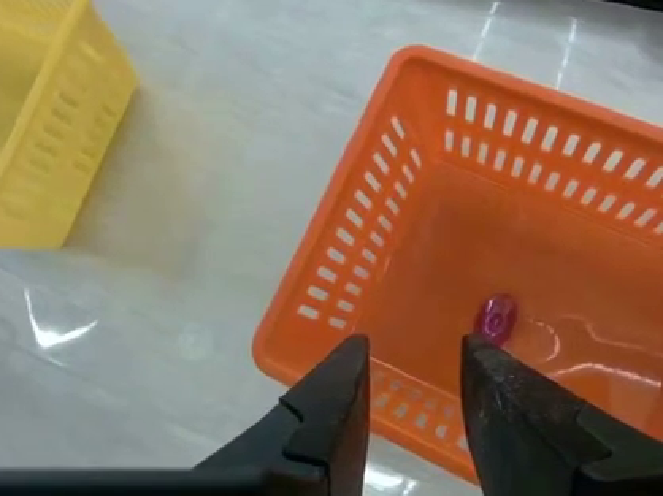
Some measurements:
Is the gripper going to be short of the small purple trinket even after moving 2 inches in the direction it points?
(a) No
(b) Yes
(b)
Approach-axis distance from fingertips to the yellow basket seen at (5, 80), please.
(a) 4 inches
(b) 7 inches
(c) 3 inches
(d) 2 inches
(b)
From the wrist camera, does the small purple trinket show up left or right of the gripper?
(a) right
(b) left
(a)
